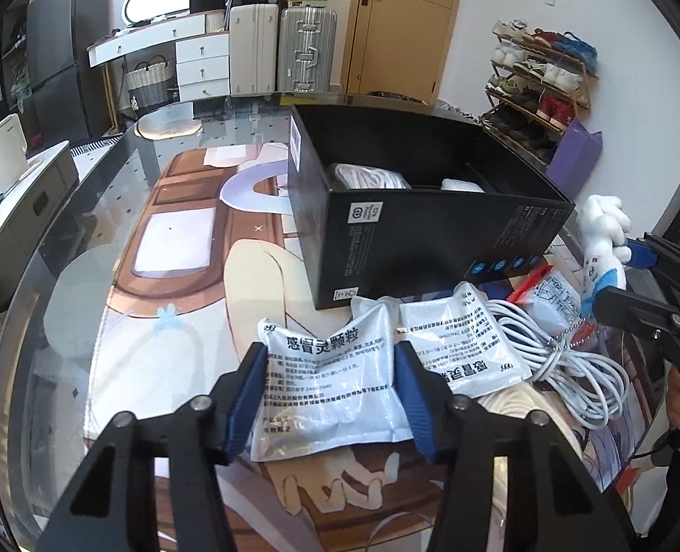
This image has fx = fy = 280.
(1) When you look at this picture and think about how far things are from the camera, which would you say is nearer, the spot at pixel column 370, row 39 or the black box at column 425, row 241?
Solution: black box at column 425, row 241
